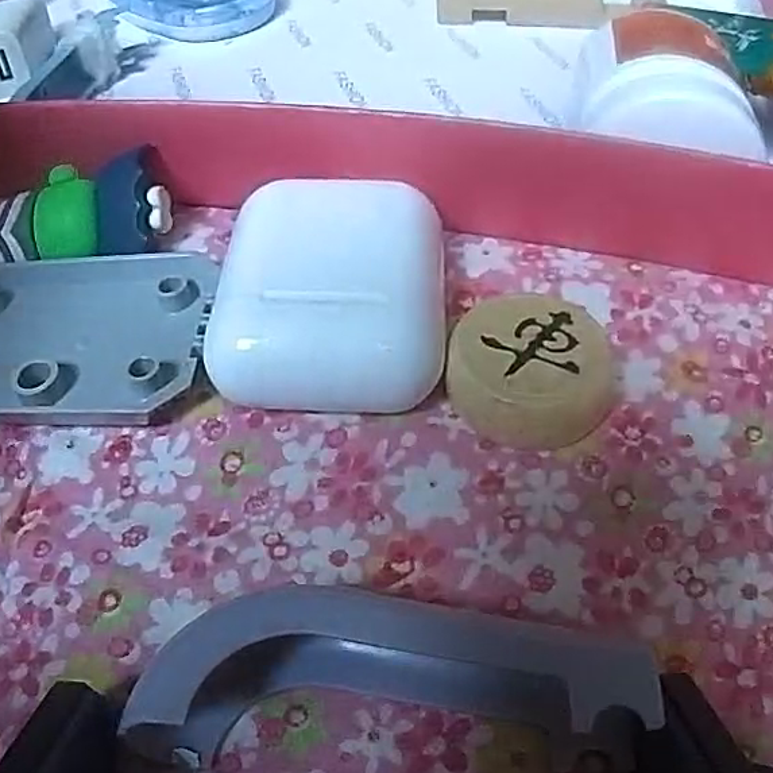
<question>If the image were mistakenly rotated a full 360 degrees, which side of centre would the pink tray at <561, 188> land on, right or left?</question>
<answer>right</answer>
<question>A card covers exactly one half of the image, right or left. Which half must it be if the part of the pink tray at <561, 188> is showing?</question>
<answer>left</answer>
